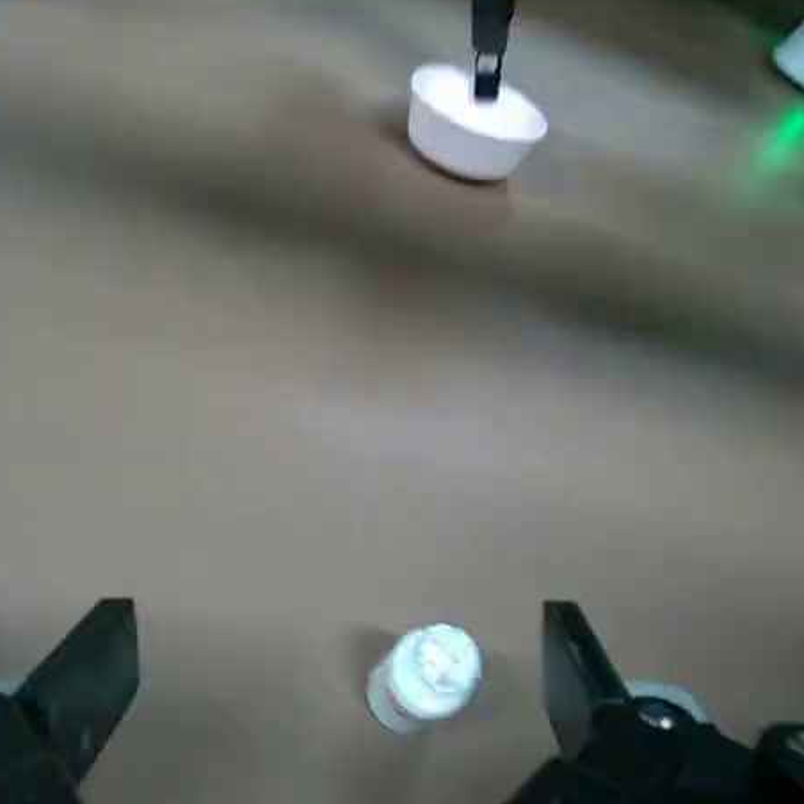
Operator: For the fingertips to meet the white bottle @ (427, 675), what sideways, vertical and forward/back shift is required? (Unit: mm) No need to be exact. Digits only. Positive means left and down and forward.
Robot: -25, +77, +108
